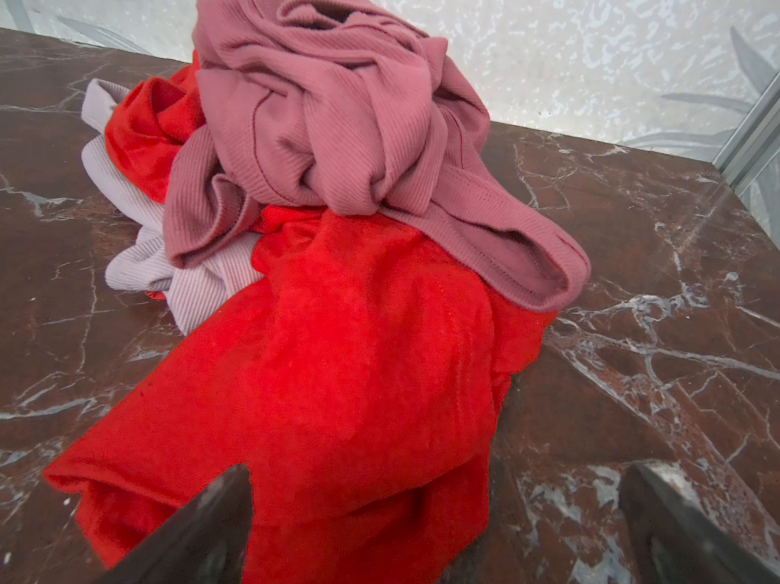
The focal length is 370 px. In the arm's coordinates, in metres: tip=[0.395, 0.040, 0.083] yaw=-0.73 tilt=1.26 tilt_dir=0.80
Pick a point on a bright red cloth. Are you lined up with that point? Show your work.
Bright red cloth: pixel (341, 381)
Spot straight below the gripper: (407, 537)
Error right in the picture ≈ -0.027 m
Error up in the picture ≈ 0.033 m
Picture right, in the arm's axes = (cos(yaw), sin(yaw)) = (cos(-0.73), sin(-0.73)) = (0.745, -0.667)
Picture up, in the arm's axes = (-sin(yaw), cos(yaw)) = (0.667, 0.745)
Move = error right · picture right + error up · picture up = -0.027 · (0.745, -0.667) + 0.033 · (0.667, 0.745) = (0.002, 0.043) m
Target = tip + move = (0.395, 0.040) + (0.002, 0.043) = (0.397, 0.083) m
Distance to move = √(0.002² + 0.043²) = 0.043 m
Lined up (within 0.02 m)? 0.043 ≥ 0.02, so no
